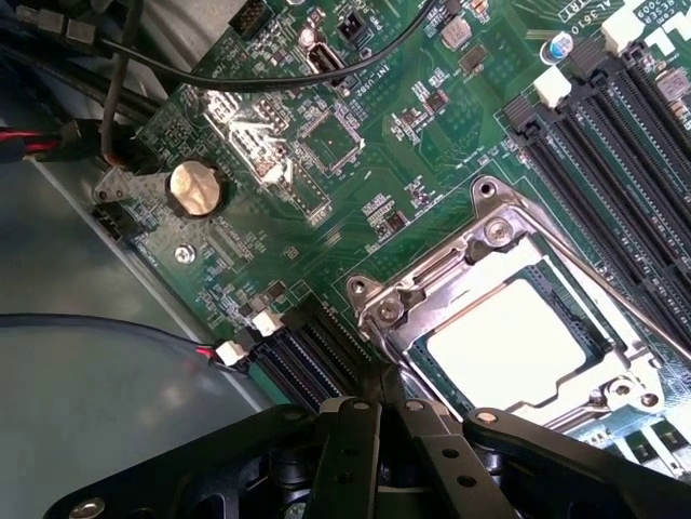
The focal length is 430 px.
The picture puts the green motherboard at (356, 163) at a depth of 14.7 centimeters.
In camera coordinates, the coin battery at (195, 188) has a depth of 15.6 centimeters.
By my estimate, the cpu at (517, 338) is 14.5 centimeters from the camera.
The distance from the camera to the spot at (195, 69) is 14.9 centimeters.
